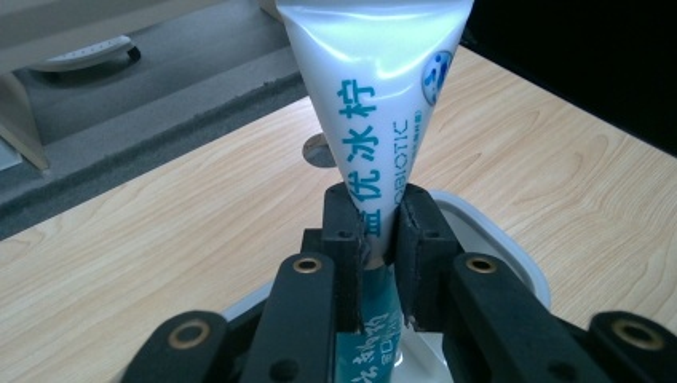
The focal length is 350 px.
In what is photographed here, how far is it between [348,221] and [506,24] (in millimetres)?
1406

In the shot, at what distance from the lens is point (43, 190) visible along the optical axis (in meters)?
1.13

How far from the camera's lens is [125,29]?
1.07 meters

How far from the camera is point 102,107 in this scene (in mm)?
1366

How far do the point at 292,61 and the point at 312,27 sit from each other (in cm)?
156.1

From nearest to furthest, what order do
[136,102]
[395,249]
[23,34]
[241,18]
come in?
[395,249]
[23,34]
[136,102]
[241,18]

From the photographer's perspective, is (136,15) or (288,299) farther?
(136,15)

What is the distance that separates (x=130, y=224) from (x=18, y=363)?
116 millimetres

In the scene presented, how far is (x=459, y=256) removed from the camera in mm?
75

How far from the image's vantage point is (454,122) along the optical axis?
364mm

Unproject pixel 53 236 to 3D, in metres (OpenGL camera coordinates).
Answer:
(-0.245, -0.039, -0.295)

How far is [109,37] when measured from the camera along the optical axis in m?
1.06

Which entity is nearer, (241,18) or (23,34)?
(23,34)

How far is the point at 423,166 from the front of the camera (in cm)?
32.8

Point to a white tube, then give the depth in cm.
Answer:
(376,88), 7.0 cm

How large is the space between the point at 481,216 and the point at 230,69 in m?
1.54

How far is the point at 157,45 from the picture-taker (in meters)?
1.65

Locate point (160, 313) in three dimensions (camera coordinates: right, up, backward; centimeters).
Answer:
(-13.0, -8.9, -25.2)
